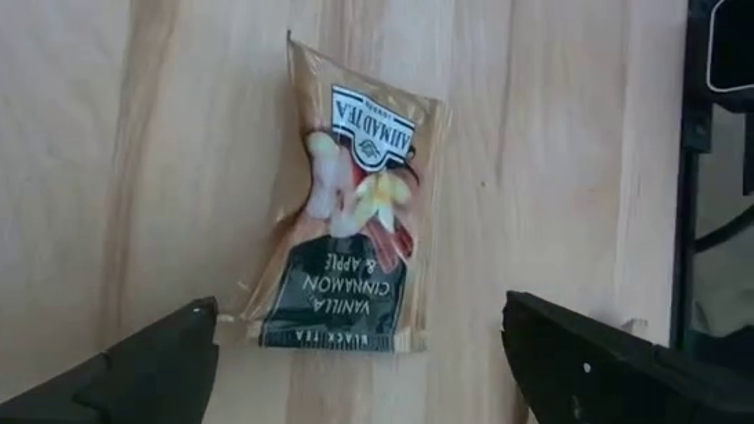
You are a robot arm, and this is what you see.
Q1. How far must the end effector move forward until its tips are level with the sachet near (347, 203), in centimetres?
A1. 1.1 centimetres.

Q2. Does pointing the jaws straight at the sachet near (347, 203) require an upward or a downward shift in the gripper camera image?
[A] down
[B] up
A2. [B]

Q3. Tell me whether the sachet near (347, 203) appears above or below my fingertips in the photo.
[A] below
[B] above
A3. [B]

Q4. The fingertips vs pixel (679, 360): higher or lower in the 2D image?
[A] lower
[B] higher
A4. [B]

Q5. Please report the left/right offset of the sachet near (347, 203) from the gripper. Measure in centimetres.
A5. 0.2 centimetres left.

